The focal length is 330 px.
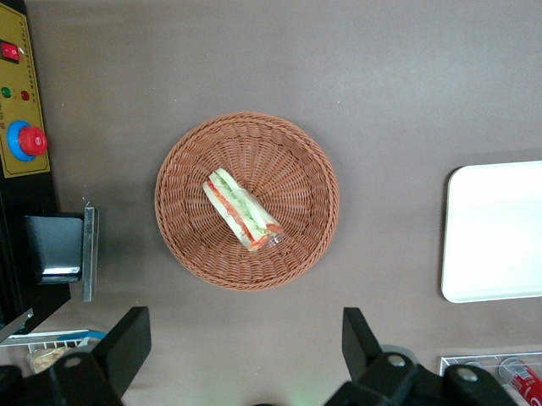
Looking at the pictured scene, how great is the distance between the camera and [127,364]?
12.6 cm

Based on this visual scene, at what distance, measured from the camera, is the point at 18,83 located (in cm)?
47.3

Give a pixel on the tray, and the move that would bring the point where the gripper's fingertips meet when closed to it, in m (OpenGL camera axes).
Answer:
[495, 233], offset (0.422, 0.005, -0.437)

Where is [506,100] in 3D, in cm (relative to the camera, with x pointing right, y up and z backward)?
(39.1, 18.0, -54.6)

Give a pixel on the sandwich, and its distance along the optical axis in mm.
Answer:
(241, 210), 484 mm

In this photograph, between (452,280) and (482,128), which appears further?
(452,280)

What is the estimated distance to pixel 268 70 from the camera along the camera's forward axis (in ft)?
1.724

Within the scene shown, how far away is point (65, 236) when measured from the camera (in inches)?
20.12

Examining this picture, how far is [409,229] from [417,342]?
0.245 meters

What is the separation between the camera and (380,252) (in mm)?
609

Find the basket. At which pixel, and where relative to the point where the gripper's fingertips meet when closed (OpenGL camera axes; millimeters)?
(182, 228), offset (-142, 16, -394)

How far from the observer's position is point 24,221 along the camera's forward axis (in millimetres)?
486

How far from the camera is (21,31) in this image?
1.585ft

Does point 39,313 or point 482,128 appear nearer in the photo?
point 39,313

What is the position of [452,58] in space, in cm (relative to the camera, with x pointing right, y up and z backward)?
(29.1, 24.1, -52.8)

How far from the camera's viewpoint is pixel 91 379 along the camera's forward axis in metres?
0.094

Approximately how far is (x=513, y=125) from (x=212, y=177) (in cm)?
51.6

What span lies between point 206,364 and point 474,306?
1.789 feet

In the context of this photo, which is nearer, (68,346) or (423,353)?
(68,346)

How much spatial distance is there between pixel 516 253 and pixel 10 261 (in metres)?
0.837
